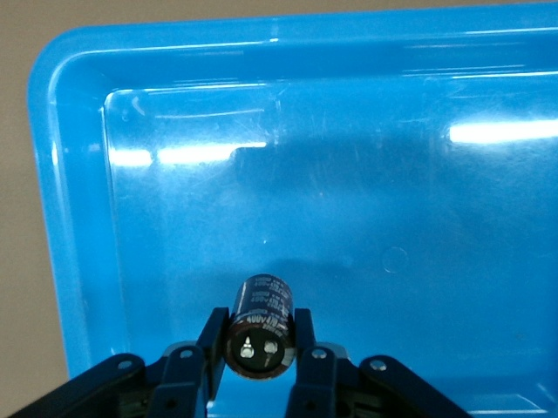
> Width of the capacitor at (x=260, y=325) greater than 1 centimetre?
Yep
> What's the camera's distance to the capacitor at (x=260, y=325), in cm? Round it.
Around 14 centimetres.
